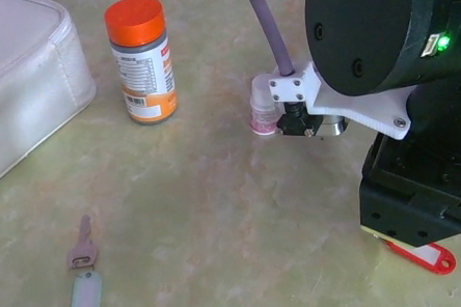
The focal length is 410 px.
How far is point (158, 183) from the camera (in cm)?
37.4
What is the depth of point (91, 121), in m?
0.440
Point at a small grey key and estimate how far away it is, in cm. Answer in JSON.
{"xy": [83, 254], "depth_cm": 33.4}
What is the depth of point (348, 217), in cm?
32.4
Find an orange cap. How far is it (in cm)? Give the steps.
Pixel: (134, 21)
Endpoints: (107, 27), (163, 16)
Apparent size = √((163 − 107)² + (27 − 16)²) = 57 px
Actual size ≈ 4.9 cm
Distance = focal length × actual size / apparent size = 410 × 4.9 / 57 = 35.2 cm
